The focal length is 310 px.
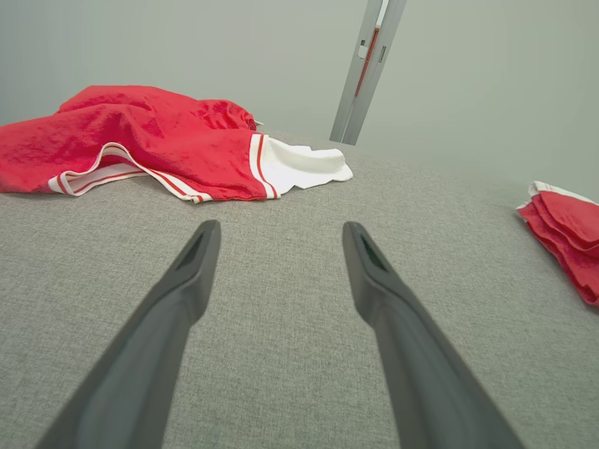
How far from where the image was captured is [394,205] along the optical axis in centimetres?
34.8

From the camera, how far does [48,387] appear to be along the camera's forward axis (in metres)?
0.150

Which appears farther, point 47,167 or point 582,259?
point 582,259

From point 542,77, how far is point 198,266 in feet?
3.220

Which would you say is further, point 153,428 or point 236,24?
point 236,24

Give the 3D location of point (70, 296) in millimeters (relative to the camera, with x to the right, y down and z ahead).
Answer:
(-150, 48, 185)

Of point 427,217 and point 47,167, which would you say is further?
point 427,217

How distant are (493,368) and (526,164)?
2.878 ft

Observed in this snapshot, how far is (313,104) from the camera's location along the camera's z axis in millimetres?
787

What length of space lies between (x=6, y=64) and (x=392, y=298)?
1.103 m

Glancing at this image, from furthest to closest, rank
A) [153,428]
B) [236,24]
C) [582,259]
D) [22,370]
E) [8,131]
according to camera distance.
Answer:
[236,24], [582,259], [8,131], [22,370], [153,428]

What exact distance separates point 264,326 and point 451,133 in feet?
2.694

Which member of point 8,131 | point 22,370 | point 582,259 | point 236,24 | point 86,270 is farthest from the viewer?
point 236,24

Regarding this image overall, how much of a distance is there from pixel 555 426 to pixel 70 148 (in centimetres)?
43.9

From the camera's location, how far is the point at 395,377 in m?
0.067

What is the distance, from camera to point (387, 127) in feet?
2.697

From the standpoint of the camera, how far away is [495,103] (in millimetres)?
786

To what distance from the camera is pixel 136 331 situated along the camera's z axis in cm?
6.4

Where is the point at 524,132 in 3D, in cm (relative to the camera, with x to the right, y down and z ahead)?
(59.4, -24.5, 83.2)

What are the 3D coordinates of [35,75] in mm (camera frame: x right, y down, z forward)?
(-705, -399, 716)

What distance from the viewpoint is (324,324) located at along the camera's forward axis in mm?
216

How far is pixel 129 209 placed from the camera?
9.97 inches

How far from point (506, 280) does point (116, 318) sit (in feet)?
1.052
